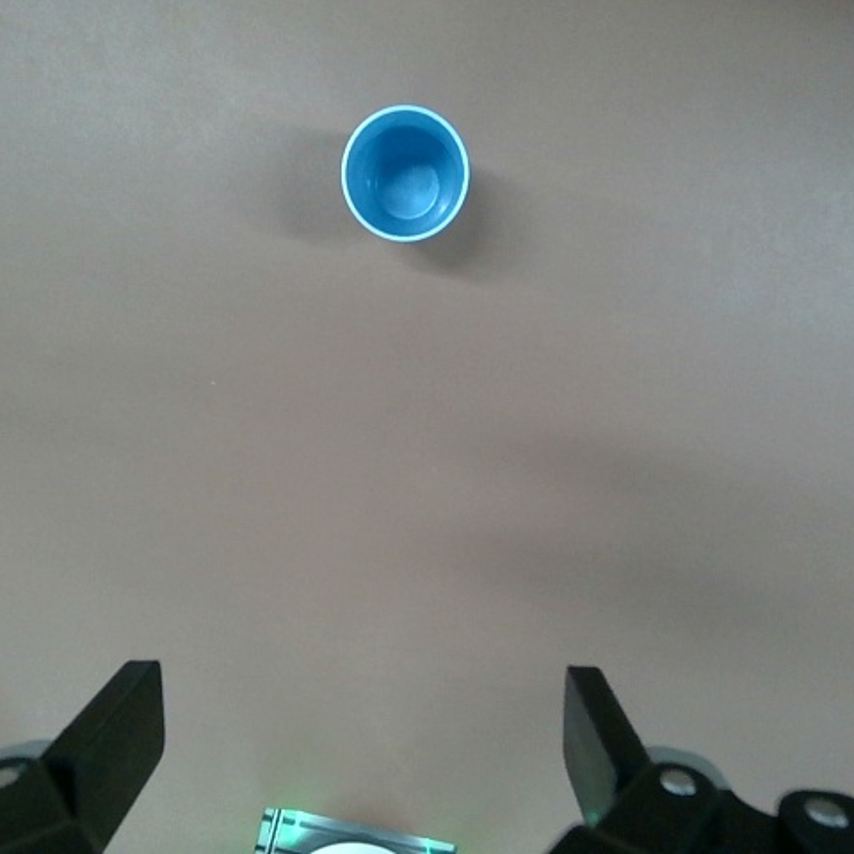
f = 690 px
> Up or down, in the image from the gripper's camera, to point the fingers at the small light-blue plastic cup near 404,173? Tell me briefly.
Up from the camera's view.
> How far does the arm still need to advance before the fingertips are even with the small light-blue plastic cup near 404,173? Roughly is fine. Tell me briefly.
About 374 millimeters.
> Sideways adjustment for the small light-blue plastic cup near 404,173? Roughly is fine. Tell me briefly.
Just about 6 millimeters to the right.
